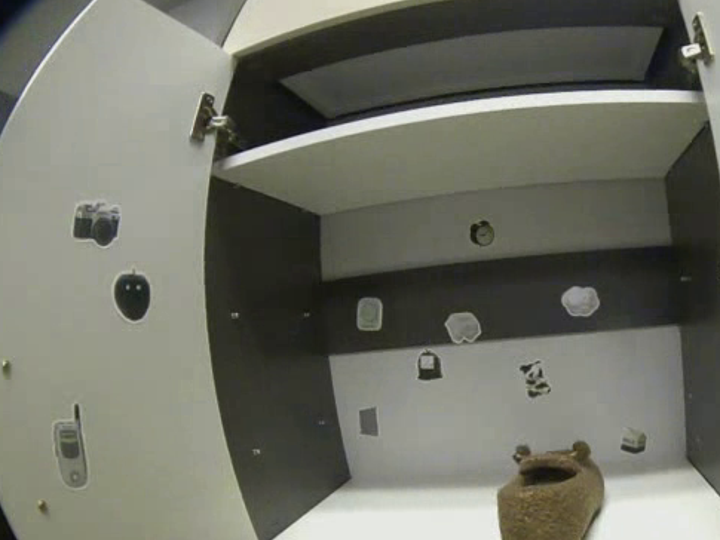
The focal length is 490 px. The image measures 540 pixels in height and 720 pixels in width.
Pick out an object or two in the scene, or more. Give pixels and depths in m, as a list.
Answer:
- shoe cabinet (501,144): 0.498 m

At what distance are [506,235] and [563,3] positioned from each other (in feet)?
1.207

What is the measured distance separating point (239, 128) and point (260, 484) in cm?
45.8

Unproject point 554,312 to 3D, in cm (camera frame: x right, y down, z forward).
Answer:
(26.3, 6.4, 60.2)

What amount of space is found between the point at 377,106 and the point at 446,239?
0.276 metres

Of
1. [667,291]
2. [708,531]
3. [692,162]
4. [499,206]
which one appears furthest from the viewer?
[499,206]

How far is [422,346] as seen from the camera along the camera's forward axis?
0.671 meters

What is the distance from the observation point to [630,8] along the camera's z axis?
0.414 metres

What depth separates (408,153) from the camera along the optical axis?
1.727 ft

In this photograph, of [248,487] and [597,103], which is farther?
[248,487]

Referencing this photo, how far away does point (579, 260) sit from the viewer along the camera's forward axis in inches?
23.56

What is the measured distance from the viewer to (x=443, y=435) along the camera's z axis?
643 mm

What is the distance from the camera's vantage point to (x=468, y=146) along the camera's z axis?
0.506 m

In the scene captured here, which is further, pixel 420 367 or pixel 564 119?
pixel 420 367

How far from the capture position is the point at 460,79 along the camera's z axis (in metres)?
0.646

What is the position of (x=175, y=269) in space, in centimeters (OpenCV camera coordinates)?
(-18.4, -0.9, 44.3)

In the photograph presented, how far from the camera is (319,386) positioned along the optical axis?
680mm

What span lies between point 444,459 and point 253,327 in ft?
1.152
